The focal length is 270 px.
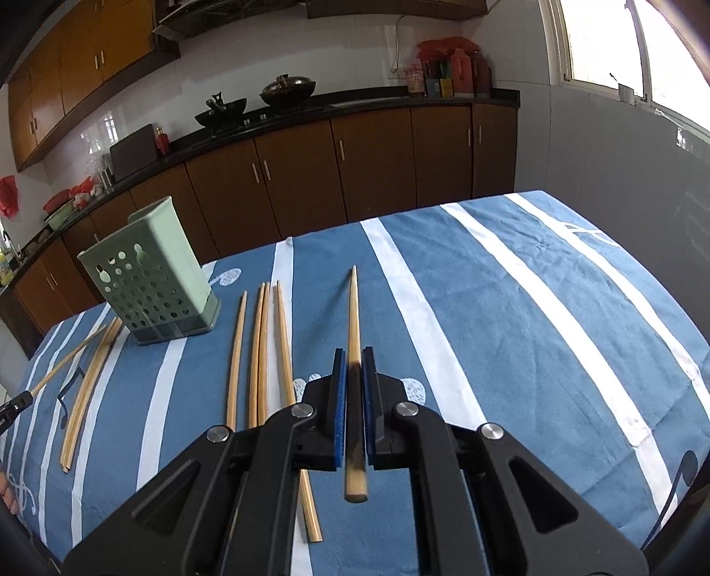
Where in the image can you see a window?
(621,40)

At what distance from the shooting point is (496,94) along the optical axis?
1.280m

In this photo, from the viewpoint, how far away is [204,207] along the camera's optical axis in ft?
4.067

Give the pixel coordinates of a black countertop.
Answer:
(355, 103)

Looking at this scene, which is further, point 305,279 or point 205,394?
point 305,279

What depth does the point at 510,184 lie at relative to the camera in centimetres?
152.7

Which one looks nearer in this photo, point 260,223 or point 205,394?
point 205,394

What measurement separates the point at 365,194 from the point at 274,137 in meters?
0.572

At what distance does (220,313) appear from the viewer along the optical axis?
0.292 m

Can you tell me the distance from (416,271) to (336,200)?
1.206 metres

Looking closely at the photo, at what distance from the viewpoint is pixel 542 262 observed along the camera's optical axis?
0.266 m

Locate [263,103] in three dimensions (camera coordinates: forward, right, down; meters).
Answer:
(1.414, -0.590, -1.195)

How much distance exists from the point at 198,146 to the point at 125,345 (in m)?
1.257

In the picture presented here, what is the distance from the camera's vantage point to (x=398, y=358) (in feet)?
0.698

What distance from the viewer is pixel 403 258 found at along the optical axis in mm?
316

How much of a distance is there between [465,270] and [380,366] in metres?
0.147

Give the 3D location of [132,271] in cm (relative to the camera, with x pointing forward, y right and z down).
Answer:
(20.7, -22.2, -1.6)

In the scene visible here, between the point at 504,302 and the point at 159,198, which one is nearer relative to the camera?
the point at 504,302

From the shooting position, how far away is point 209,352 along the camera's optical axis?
0.809 feet
